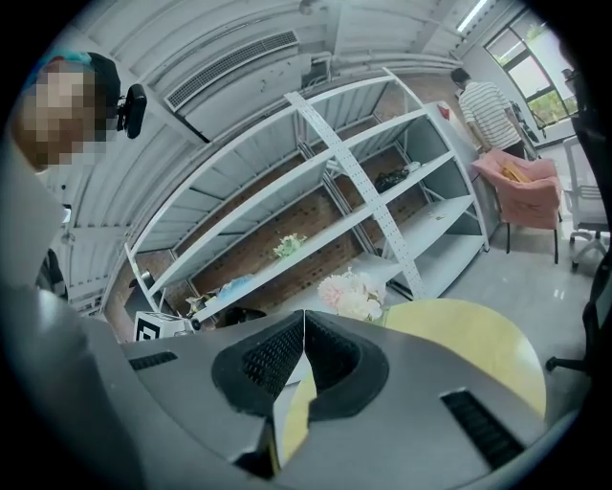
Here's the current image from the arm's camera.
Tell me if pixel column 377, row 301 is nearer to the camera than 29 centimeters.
Yes.
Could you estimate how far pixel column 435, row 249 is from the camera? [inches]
50.0 inches.
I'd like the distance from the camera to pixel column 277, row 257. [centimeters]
149.3 centimeters.
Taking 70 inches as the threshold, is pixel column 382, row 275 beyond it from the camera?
No.
